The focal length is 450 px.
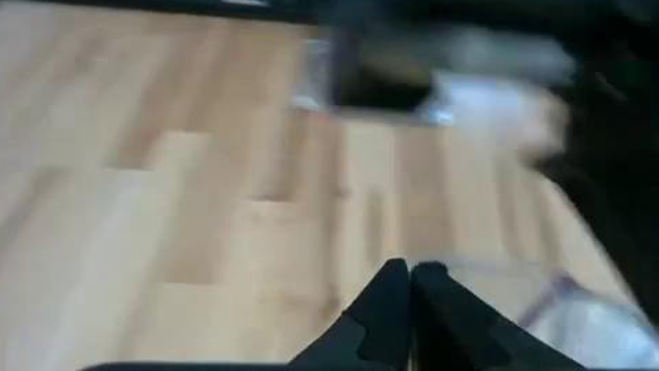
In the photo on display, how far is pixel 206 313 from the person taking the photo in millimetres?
306

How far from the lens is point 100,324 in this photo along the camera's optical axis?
0.30 m

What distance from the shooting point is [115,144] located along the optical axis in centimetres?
41.5

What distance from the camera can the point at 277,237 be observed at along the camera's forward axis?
1.150 feet

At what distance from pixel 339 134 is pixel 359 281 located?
0.16m

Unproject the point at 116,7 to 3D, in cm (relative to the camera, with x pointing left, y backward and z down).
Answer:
(26.1, -58.3, -21.9)

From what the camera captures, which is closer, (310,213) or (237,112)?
(310,213)

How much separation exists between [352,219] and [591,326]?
19.6 cm

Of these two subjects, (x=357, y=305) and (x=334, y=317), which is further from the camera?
(x=334, y=317)

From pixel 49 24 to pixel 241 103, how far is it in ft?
0.88

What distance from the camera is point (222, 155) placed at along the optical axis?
1.346ft

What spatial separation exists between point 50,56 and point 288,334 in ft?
1.36

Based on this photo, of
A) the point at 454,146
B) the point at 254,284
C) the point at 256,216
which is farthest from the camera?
the point at 454,146

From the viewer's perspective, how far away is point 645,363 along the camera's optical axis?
0.932 ft

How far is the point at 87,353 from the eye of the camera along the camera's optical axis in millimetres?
285

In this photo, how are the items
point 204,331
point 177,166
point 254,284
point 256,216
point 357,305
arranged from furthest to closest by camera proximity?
1. point 177,166
2. point 256,216
3. point 254,284
4. point 204,331
5. point 357,305

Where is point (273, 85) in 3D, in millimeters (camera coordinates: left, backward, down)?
(58, -487, -106)

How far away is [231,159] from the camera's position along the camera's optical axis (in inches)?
16.07

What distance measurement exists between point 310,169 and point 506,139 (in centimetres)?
20.2

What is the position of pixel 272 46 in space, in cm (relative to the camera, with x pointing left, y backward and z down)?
(6.6, -53.9, -16.2)

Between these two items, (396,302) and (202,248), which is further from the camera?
(202,248)

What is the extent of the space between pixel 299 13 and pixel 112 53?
0.718ft

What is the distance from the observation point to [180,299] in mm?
313
